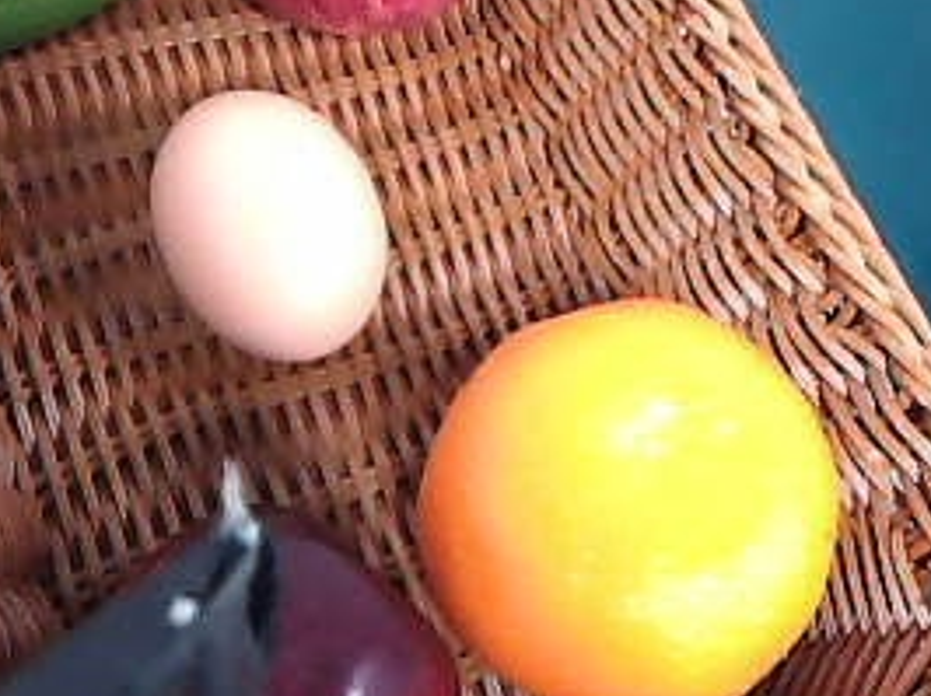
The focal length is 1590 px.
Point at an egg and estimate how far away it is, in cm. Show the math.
Location: (271, 232)
Edge pixels: (173, 127), (366, 320)
Apparent size = √((366 − 173)² + (320 − 127)²) = 273 px
True size ≈ 5.4 cm
Depth = focal length × true size ÷ apparent size = 1590 × 5.4 ÷ 273 = 31.5 cm
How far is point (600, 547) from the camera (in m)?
0.272
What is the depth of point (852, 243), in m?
0.317
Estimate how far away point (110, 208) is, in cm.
34.4
